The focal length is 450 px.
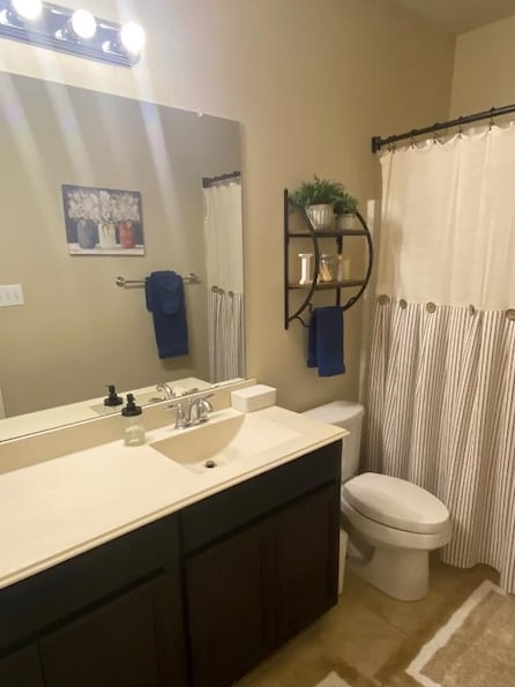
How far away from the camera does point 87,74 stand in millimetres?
1392

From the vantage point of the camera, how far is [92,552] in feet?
3.30

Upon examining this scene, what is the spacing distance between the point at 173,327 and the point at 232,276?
322 millimetres

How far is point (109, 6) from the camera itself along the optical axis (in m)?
1.40

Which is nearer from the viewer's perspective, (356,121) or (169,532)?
(169,532)

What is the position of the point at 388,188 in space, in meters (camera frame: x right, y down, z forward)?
(0.60, -0.70, 2.15)

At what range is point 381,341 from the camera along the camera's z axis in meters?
2.28

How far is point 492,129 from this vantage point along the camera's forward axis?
5.87 ft

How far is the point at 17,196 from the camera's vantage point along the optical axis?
1311 millimetres

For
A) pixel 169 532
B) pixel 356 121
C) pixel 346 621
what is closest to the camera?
pixel 169 532

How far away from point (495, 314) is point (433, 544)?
954mm

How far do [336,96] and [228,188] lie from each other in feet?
2.31

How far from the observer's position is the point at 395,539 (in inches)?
70.3

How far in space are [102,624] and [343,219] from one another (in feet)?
5.62

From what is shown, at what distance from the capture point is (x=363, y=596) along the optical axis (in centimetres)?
190

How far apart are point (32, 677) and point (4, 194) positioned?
1.22 metres

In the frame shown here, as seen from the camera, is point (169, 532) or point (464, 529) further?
point (464, 529)

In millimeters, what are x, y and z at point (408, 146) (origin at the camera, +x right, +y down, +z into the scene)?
(677, -880, 2130)

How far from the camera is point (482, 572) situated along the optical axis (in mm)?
2058

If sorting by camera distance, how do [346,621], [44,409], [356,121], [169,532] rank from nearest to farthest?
[169,532], [44,409], [346,621], [356,121]

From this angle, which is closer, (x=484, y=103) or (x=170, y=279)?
(x=170, y=279)

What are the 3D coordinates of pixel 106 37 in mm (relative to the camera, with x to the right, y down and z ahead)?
(-443, -890, 1392)

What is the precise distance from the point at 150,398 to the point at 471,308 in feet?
4.47
